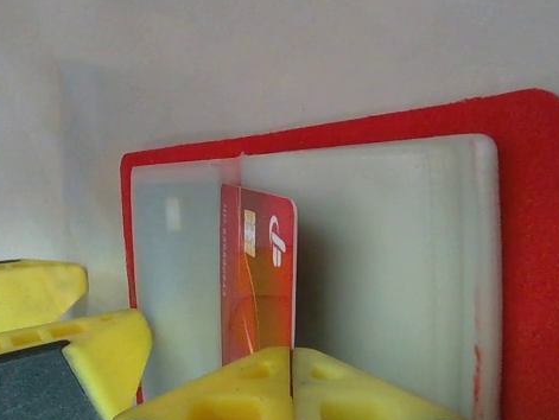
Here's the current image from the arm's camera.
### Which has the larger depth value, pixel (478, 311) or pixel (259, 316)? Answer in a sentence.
For pixel (478, 311) versus pixel (259, 316), the deeper object is pixel (259, 316).

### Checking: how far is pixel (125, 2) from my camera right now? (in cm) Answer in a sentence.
In camera coordinates, pixel (125, 2) has a depth of 20.3 centimeters.

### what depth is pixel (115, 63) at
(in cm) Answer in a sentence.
The distance from the camera to pixel (115, 63) comes out to 21.2 centimeters.

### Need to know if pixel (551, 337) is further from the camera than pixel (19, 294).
No

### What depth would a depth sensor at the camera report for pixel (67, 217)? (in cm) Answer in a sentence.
In this image, the depth of pixel (67, 217) is roughly 26.9 centimeters.

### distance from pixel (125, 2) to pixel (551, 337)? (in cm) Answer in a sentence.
Going straight from pixel (125, 2) to pixel (551, 337) covers 20.3 centimeters.

